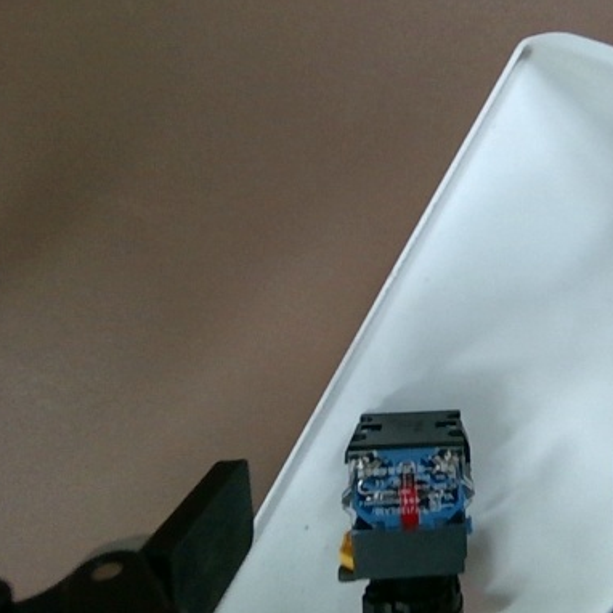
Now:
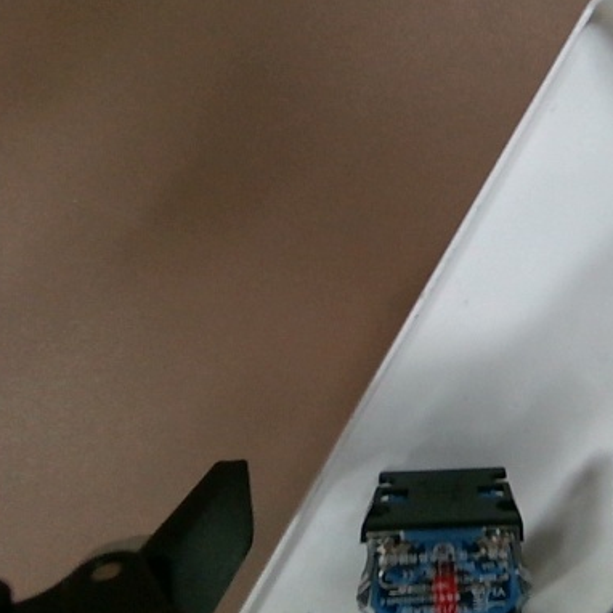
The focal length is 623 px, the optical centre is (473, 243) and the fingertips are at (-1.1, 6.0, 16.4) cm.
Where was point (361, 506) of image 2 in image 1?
[346, 440]
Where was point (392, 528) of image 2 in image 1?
[367, 448]
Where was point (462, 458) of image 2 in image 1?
[426, 401]
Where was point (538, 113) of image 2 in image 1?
[483, 131]
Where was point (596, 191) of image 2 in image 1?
[533, 195]
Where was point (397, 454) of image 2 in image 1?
[373, 399]
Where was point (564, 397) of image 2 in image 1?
[509, 355]
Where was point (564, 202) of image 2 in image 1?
[506, 203]
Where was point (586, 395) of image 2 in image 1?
[527, 355]
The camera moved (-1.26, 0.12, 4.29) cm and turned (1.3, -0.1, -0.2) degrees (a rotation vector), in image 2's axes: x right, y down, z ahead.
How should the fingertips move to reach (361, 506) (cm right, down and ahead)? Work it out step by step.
In image 1: (346, 440)
Lens distortion: small
Without the rotation = (346, 440) rotated by (-1.3, 0.1, 0.2) degrees = (345, 455)
Parallax in y = 455 - 506 = -51 px
Pixels from centre = 455 - 243 = 212 px
Depth = (focal length * move down - pixels from centre * move ahead) / parallax = (623 * 0.12 - 212 * 4.29) / (-51) = (74.76 - 909.48) / (-51) = -834.72 / (-51) = 16.4 cm
Right of the camera = (x - centre x) * depth / focal length = (361 - 473) * 16.4 / 623 = -2.9 cm
Down from the camera = (y - centre y) * depth / focal length = (506 - 243) * 16.4 / 623 = 6.9 cm
Offset = (right, down, depth) - fingertips = (-2.9, 6.9, 16.4) - (-1.1, 6.0, 16.4) = (-1.8, 0.9, 0.0) cm
Between the fingers? yes
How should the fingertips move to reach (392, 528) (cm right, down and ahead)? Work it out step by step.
In image 1: (367, 448)
Lens distortion: small
Without the rotation = (367, 448) rotated by (-1.3, 0.1, 0.2) degrees = (367, 463)
Parallax in y = 463 - 528 = -65 px
Pixels from centre = 463 - 243 = 220 px
Depth = (focal length * move down - pixels from centre * move ahead) / parallax = (623 * 0.12 - 220 * 4.29) / (-65) = (74.76 - 943.8) / (-65) = -869.04 / (-65) = 13.4 cm
Right of the camera = (x - centre x) * depth / focal length = (392 - 473) * 13.4 / 623 = -1.7 cm
Down from the camera = (y - centre y) * depth / focal length = (528 - 243) * 13.4 / 623 = 6.1 cm
Offset = (right, down, depth) - fingertips = (-1.7, 6.1, 13.4) - (-1.1, 6.0, 16.4) = (-0.6, 0.1, -3.0) cm
Between the fingers? maybe
